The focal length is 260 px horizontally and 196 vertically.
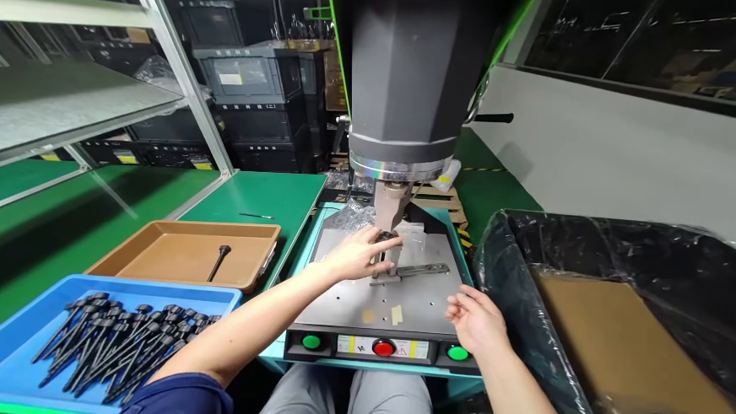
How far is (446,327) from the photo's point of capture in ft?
1.700

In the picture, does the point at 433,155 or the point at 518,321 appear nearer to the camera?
the point at 433,155

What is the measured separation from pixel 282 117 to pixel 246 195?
66.6 cm

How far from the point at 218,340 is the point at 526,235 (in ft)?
2.657

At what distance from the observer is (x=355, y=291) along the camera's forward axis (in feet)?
1.914

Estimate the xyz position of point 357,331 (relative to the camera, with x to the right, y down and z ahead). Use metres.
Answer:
(-0.022, 0.332, 0.513)

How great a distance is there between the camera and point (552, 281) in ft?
2.828

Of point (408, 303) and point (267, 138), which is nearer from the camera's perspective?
point (408, 303)

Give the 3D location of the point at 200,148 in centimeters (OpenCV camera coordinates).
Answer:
(-99.4, -46.2, 152.3)

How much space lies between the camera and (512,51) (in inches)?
127.37

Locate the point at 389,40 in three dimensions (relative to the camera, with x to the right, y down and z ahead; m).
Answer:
(0.018, -0.191, 0.239)

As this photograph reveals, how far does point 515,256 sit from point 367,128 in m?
0.537

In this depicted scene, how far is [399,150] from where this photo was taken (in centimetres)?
31.3

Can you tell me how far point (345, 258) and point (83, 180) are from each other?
134.0 centimetres

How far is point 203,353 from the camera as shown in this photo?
27.8 centimetres

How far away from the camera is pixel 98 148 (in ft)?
4.930

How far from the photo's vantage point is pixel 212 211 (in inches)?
34.41

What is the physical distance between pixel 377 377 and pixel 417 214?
563 mm

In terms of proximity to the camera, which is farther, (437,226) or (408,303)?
(437,226)

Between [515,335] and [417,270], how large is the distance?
24.4cm

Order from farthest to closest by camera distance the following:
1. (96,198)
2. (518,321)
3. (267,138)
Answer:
1. (267,138)
2. (96,198)
3. (518,321)

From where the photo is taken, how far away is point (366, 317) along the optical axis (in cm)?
53.0

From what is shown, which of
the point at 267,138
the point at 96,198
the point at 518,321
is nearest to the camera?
the point at 518,321
